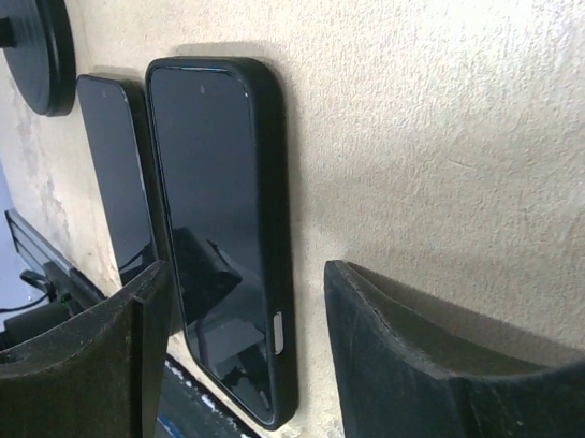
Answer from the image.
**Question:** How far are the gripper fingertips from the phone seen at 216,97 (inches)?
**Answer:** Approximately 2.3 in

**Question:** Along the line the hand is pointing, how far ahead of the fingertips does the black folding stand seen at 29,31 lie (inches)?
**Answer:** Approximately 7.1 in

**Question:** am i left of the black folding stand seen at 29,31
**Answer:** No

